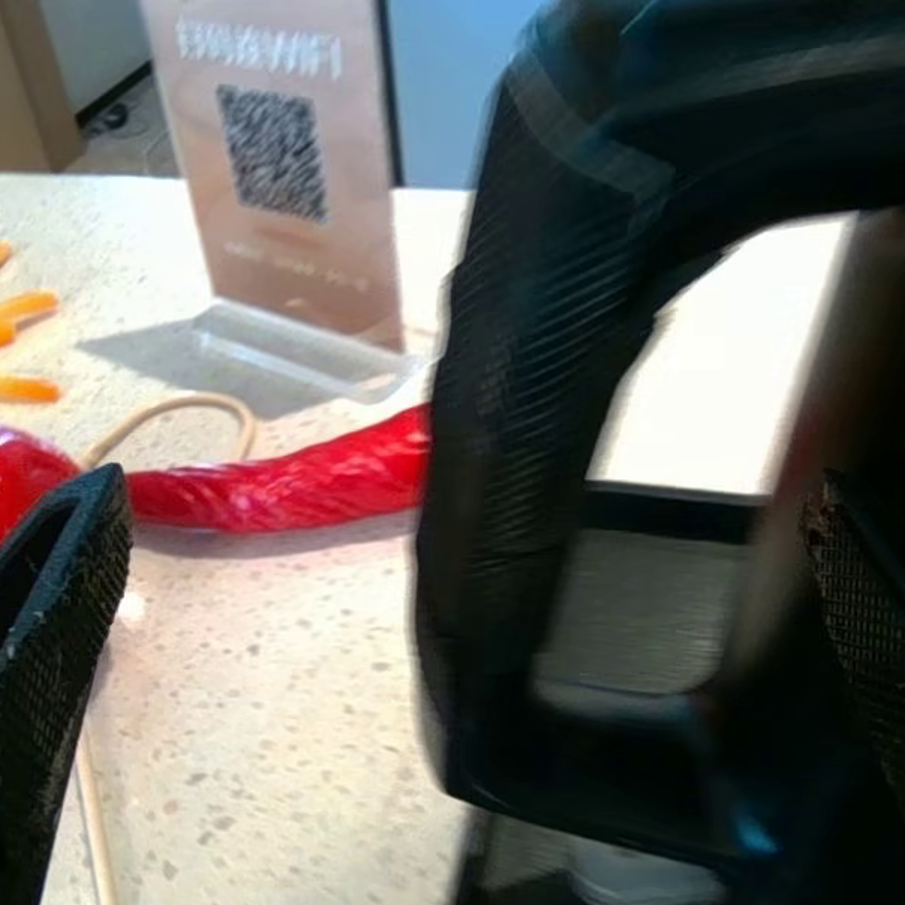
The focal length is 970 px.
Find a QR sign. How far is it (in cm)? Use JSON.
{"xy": [264, 117], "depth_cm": 33.6}
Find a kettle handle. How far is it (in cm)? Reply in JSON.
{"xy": [697, 122], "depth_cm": 8.7}
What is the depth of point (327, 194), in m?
0.34
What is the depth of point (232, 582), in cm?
30.1
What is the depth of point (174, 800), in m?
0.25
